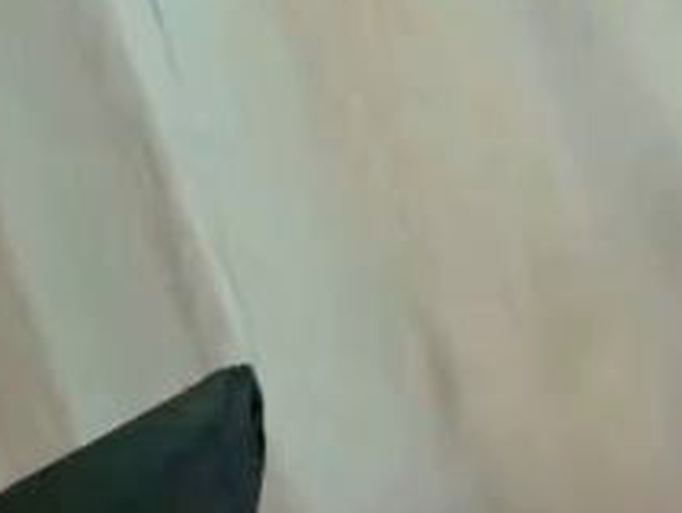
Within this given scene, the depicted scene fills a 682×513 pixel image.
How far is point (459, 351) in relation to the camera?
260 millimetres

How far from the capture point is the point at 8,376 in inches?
11.02

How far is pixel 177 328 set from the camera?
27.5 cm

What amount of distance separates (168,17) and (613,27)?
12.1 cm

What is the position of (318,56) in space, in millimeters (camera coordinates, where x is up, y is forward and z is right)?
(54, 284, -5)

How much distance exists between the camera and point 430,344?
0.858 ft

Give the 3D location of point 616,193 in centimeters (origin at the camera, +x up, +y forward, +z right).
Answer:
(1.6, 26.1, 7.1)

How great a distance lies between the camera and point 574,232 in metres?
0.26

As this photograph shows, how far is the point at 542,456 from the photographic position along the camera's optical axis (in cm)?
25.1

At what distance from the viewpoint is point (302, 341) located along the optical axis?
0.879 ft

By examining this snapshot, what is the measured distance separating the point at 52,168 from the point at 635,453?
16.8 centimetres

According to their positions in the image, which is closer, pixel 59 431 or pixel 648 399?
pixel 648 399

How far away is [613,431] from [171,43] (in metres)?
0.16

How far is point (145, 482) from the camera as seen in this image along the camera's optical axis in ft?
0.27

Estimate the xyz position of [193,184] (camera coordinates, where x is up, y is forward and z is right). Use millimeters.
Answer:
(19, 282, -37)

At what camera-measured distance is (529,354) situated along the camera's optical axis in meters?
0.26

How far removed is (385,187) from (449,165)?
0.02 m

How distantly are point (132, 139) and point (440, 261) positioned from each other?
0.290 feet

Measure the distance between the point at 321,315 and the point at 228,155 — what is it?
0.164ft
